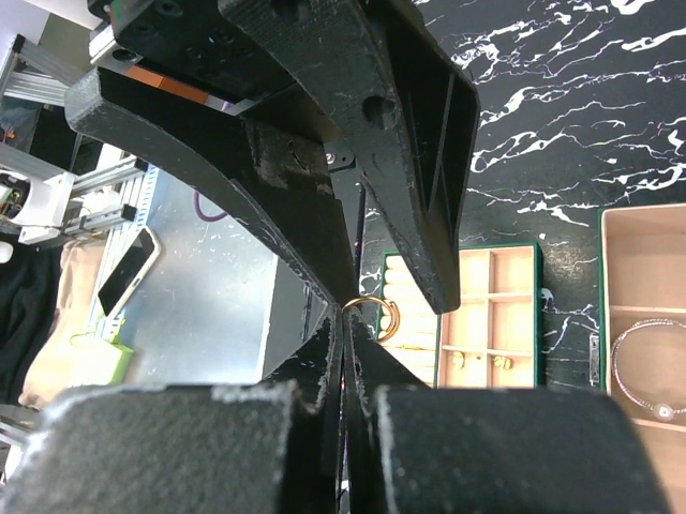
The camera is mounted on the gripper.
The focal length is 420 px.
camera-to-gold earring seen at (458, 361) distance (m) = 0.393
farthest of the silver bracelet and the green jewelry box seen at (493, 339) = green jewelry box
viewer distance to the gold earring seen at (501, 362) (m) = 0.371
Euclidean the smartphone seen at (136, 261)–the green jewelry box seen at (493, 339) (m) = 0.612
